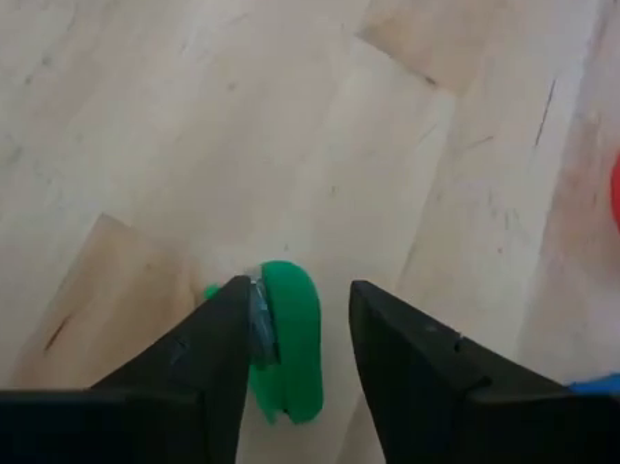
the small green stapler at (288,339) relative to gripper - 0.3 cm left, then 0.8 cm down, then 0.5 cm back
